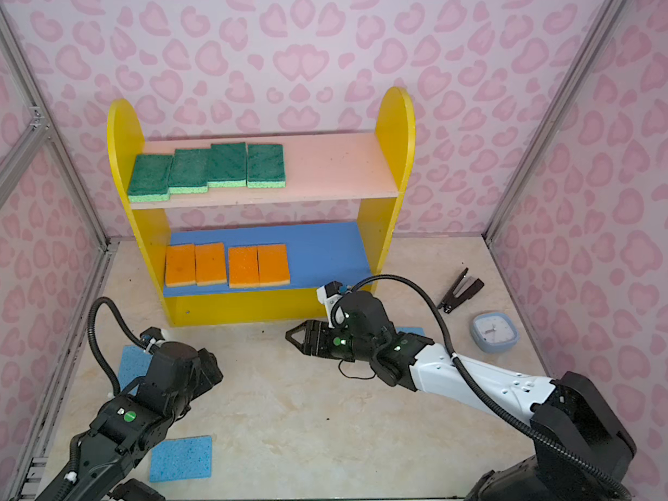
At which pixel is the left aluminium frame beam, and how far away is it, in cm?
(15, 162), 82.6 cm
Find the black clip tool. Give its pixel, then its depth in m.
(451, 300), 1.050 m
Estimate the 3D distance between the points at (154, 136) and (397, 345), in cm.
76.7
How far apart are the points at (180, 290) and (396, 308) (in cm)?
55.8
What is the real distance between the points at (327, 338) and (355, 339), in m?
0.06
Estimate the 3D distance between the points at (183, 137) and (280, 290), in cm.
45.8
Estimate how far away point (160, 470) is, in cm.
80.3
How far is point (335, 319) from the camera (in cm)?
73.6
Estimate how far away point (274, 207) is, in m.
1.19
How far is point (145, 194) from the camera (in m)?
0.72
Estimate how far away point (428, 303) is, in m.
0.71
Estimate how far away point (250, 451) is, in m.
0.84
